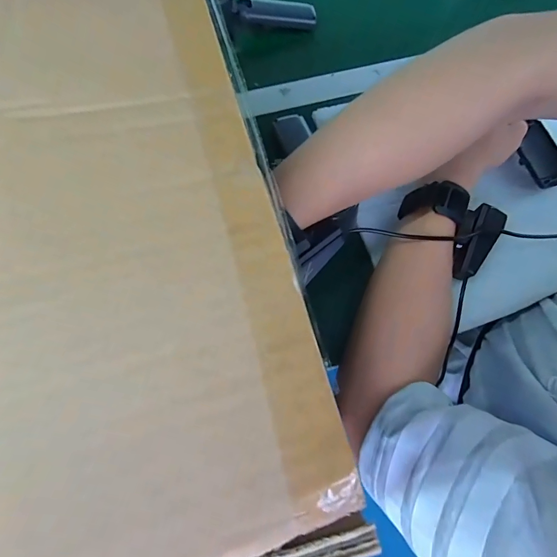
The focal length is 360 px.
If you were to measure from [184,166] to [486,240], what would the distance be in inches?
10.86

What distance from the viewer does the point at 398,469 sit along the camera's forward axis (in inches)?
8.84

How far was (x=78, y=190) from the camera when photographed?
0.459 ft

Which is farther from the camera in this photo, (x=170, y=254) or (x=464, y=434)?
(x=464, y=434)

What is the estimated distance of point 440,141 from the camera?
0.767 feet

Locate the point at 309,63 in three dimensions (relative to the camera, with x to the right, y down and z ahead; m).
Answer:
(0.064, -0.442, 0.708)

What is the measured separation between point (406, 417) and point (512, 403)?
4.02 inches

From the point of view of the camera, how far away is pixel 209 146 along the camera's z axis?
15.1 centimetres

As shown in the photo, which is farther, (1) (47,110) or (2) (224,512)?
(1) (47,110)

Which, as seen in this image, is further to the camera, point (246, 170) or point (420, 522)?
point (420, 522)

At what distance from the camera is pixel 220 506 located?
0.349 feet

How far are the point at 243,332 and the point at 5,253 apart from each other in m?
0.085

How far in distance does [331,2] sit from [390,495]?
0.748 m

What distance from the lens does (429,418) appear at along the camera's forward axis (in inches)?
8.94

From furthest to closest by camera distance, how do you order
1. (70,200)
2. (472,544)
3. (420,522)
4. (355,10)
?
(355,10) > (420,522) > (472,544) > (70,200)

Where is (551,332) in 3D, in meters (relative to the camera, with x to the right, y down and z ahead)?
(0.225, 0.044, 0.290)

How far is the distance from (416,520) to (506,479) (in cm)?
5.6

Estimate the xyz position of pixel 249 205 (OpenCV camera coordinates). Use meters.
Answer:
(-0.011, -0.029, 0.142)

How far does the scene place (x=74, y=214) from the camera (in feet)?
0.446

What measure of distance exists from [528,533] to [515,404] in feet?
0.405

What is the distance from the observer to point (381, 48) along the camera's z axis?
69.4 centimetres

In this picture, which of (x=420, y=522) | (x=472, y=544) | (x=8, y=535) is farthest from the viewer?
(x=420, y=522)

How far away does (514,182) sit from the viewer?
376mm
